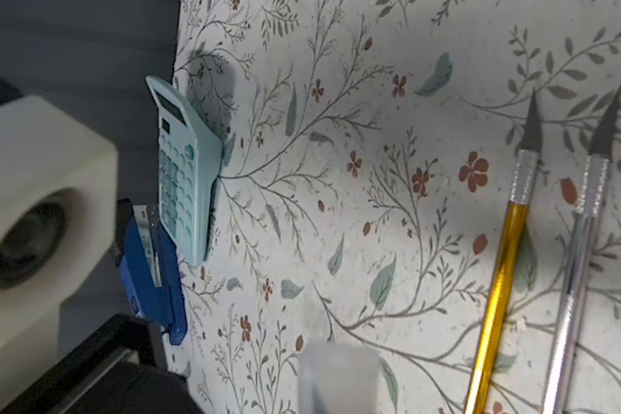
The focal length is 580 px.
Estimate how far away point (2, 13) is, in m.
0.591
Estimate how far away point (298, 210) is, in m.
0.380
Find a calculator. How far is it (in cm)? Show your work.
Position in the image: (188, 147)
Opposite edges: (182, 96), (198, 263)
Apparent size = √((198 - 182)² + (263 - 96)²) = 168 px
Actual size ≈ 13.5 cm
Distance = focal length × actual size / apparent size = 580 × 13.5 / 168 = 46.6 cm
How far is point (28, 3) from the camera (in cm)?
60.2
